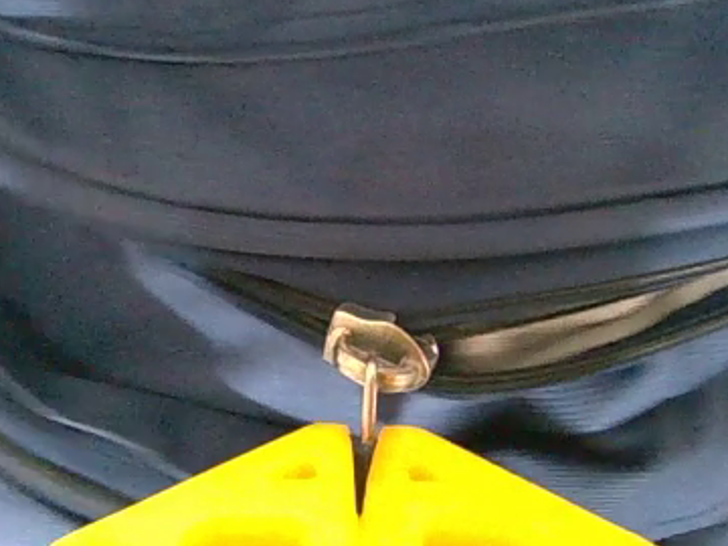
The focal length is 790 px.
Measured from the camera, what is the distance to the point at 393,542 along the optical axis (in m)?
0.067

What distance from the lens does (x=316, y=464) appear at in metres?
0.082

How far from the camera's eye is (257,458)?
83 millimetres

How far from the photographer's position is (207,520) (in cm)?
7.1

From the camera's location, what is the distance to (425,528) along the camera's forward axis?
71 mm

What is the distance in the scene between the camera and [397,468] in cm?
8.1

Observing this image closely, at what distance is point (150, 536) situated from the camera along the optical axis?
0.224 ft

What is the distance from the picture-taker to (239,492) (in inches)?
2.97

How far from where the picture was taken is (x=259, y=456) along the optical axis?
8.3 centimetres
